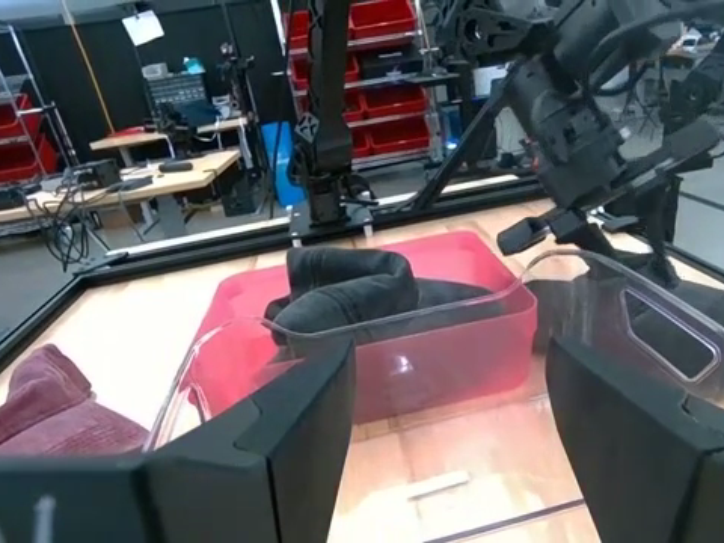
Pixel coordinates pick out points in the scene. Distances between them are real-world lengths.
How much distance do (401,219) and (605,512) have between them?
2.323 ft

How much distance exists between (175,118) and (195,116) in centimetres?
14.5

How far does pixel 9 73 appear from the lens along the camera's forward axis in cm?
364.9

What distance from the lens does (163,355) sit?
530mm

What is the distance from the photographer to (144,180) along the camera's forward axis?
207.3cm

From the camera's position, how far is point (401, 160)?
3771 millimetres

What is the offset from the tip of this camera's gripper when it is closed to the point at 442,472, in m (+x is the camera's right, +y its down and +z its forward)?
(0.032, 0.111, 0.205)

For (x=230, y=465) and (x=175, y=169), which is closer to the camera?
(x=230, y=465)

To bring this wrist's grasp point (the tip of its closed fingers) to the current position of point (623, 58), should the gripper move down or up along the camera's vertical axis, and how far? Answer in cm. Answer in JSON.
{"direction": "up", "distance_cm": 17.0}

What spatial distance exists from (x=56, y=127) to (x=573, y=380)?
4.38 meters

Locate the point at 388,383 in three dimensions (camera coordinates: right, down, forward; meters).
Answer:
(0.020, 0.082, 0.356)

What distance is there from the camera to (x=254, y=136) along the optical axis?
3.52 metres

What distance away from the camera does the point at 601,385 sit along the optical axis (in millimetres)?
76

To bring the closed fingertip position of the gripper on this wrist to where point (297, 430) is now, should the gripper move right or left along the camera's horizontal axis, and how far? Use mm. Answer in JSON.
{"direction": "left", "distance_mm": 30}

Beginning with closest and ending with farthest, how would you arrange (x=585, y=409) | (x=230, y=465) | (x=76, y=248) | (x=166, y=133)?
(x=230, y=465) < (x=585, y=409) < (x=76, y=248) < (x=166, y=133)

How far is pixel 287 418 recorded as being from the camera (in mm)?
70

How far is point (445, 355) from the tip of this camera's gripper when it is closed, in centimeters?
25.3

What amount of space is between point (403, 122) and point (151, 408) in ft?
11.54

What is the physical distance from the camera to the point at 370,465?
0.33 metres

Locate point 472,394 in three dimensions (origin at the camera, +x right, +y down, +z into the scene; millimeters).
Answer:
(86, 94, 366)

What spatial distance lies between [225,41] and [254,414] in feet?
13.11

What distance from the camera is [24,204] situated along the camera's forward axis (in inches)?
75.89

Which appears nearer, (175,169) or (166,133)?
(175,169)

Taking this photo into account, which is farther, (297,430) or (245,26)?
(245,26)

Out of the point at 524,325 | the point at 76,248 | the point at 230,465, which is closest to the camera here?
the point at 230,465

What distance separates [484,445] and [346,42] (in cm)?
50.3

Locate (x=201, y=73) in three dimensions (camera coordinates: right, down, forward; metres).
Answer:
(-1.117, -1.396, 3.559)
